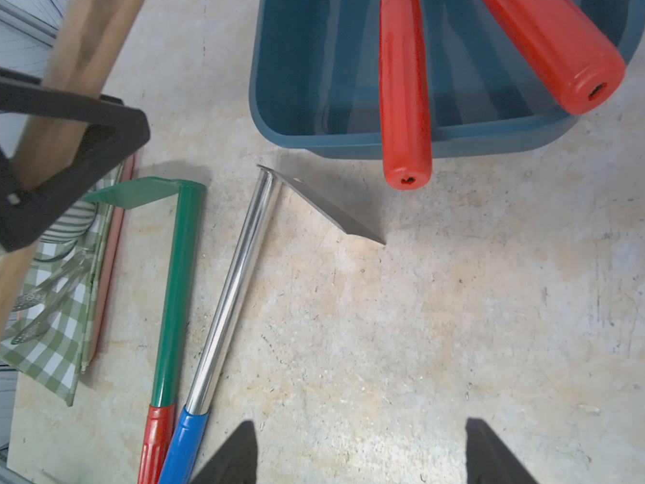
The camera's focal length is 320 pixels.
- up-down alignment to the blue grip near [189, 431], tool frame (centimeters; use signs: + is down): 21.2
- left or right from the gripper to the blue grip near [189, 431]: left
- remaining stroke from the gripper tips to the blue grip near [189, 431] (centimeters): 14.3
